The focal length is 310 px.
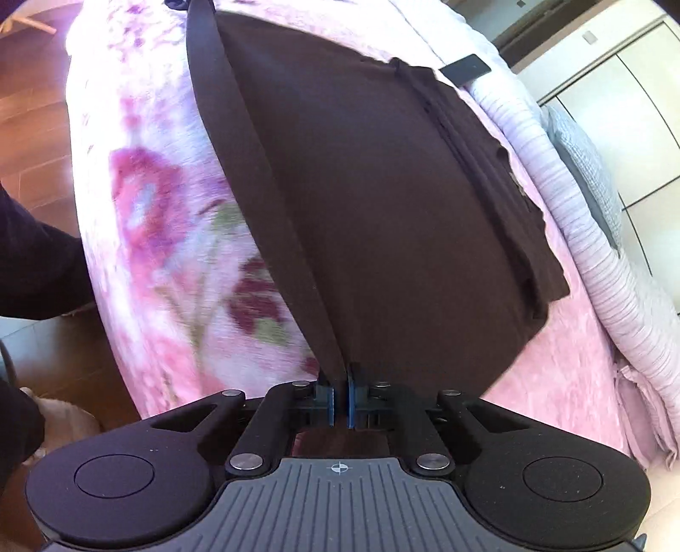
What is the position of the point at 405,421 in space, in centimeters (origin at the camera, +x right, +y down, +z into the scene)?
(1.8, 3.2, 7.5)

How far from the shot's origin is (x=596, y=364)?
1.653ft

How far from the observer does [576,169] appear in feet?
1.944

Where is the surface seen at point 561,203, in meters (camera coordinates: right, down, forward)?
(0.532, -0.222, 0.581)

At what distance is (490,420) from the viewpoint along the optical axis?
76 millimetres

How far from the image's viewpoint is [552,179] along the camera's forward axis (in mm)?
580

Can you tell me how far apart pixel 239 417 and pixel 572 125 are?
106.1 centimetres

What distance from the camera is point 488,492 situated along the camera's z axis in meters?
0.045

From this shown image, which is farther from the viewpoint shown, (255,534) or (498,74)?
(498,74)

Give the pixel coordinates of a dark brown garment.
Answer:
(383, 204)

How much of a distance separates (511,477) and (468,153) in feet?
1.386

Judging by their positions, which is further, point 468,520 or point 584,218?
point 584,218

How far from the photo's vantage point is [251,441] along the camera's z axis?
2.54 inches

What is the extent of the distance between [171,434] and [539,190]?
2.654ft

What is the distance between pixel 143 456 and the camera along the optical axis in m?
0.052

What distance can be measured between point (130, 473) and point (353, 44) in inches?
23.47

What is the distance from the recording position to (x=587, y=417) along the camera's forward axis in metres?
0.391

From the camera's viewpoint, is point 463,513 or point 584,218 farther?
point 584,218
